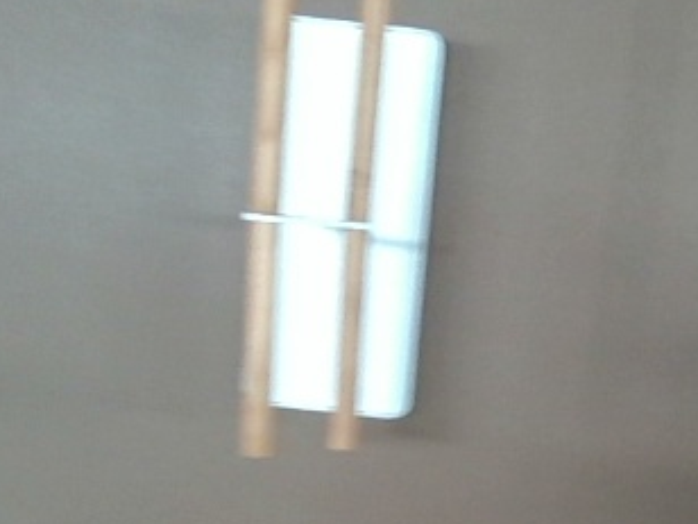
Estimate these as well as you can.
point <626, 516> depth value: 21.5 in
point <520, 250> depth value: 21.9 in
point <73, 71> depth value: 23.7 in
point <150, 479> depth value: 23.6 in
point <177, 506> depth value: 23.5 in
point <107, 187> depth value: 23.6 in
